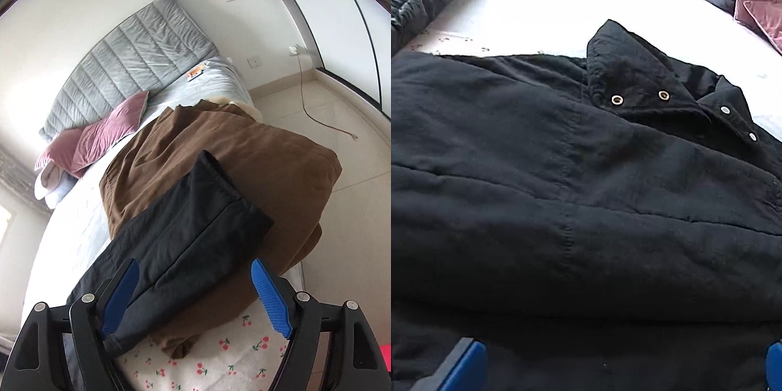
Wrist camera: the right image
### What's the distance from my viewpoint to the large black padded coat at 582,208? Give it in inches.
7.8in from the camera.

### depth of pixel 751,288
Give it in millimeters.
Roughly 211mm.

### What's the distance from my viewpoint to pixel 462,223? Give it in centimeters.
I'd estimate 16.3cm.

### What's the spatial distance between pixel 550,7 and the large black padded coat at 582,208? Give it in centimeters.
47.1cm

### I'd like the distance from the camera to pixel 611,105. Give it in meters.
0.313m from the camera.

